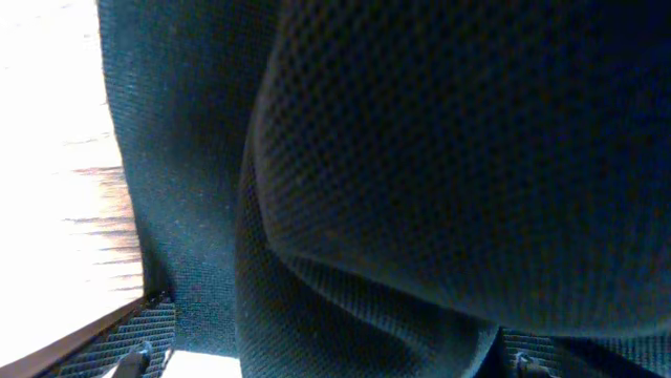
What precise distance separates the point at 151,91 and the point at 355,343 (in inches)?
2.86

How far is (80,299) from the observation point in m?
0.107

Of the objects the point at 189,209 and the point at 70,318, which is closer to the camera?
the point at 189,209

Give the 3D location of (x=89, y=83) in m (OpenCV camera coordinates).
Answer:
(-0.053, -0.023, 0.072)

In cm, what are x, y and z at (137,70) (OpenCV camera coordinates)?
(-4.3, -2.6, 7.3)

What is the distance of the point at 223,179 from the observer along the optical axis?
8.4 cm

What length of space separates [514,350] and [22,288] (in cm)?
14.4

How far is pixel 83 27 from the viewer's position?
0.067 meters

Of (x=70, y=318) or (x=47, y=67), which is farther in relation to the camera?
(x=70, y=318)

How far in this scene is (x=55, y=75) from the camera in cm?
7.2

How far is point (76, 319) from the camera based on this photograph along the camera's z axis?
112 millimetres

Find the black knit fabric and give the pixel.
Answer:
(419, 158)

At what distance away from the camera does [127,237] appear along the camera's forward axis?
9.4 centimetres

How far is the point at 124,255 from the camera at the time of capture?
97mm

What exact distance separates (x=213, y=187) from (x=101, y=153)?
0.027m

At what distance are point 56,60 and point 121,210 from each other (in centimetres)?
3.8

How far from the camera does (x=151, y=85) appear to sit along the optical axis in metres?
0.075
